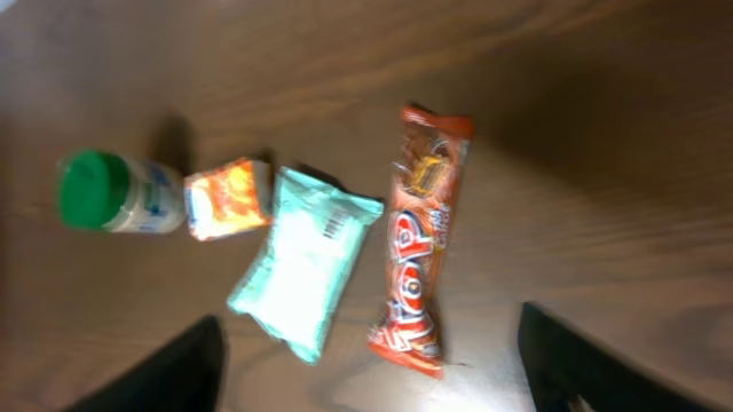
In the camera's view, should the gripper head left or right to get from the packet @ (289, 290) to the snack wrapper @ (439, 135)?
right
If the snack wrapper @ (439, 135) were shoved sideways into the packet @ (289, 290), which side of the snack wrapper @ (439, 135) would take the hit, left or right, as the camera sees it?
left
